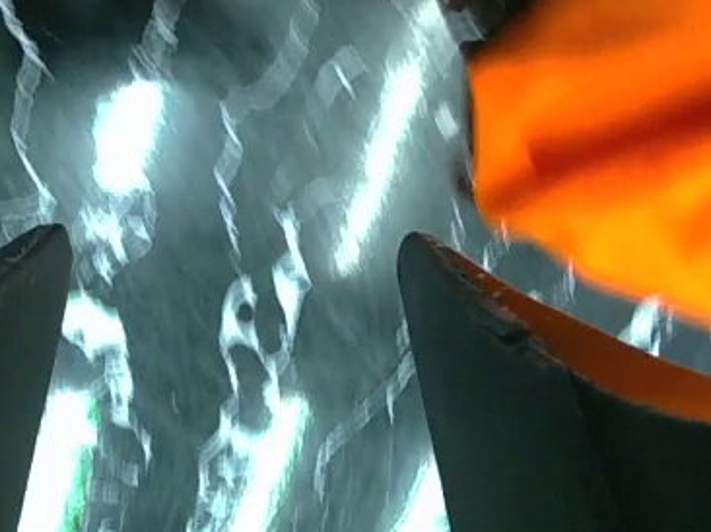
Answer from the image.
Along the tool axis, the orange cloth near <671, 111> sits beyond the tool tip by 66 millimeters.
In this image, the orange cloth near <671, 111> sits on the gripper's right.
